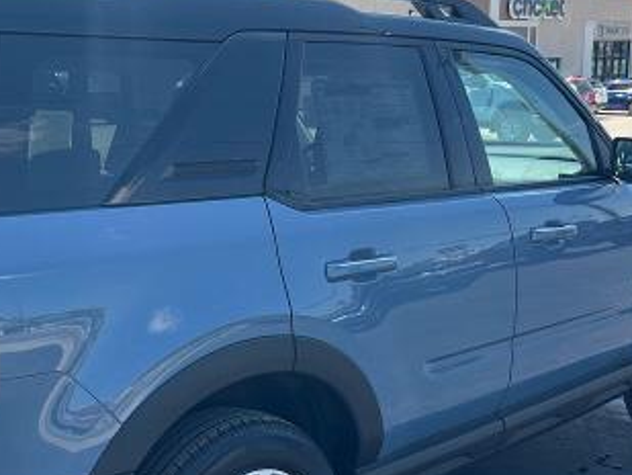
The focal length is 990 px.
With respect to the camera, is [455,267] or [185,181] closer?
[185,181]

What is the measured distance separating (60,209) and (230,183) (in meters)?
0.53

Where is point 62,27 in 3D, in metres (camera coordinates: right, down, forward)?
(-0.61, -0.50, 2.36)

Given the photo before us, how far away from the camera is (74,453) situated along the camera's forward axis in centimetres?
216

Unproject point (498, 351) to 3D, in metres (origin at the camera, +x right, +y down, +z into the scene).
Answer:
(0.62, 0.39, 3.42)

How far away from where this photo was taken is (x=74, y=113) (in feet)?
7.68

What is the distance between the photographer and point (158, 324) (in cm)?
229

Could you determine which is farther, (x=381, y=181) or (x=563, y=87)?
(x=563, y=87)

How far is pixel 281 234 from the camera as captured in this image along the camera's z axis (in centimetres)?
266

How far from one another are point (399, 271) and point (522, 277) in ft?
2.30

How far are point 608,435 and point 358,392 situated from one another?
2562mm

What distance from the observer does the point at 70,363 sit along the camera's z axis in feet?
7.01

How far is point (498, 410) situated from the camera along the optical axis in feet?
11.6

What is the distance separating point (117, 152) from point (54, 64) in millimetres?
253

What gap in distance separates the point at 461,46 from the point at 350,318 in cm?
123

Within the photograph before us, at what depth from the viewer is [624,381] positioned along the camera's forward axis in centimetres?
423

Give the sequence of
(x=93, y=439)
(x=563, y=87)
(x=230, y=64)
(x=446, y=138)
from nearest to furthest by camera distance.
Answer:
(x=93, y=439) → (x=230, y=64) → (x=446, y=138) → (x=563, y=87)

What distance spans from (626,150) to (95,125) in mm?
2554

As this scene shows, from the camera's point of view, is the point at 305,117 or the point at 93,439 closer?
the point at 93,439

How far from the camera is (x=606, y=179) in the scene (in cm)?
414

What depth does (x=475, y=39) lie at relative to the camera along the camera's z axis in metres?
3.62

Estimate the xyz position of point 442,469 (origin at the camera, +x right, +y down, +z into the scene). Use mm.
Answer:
(419, 771, 3286)

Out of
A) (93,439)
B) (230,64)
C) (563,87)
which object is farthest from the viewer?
(563,87)
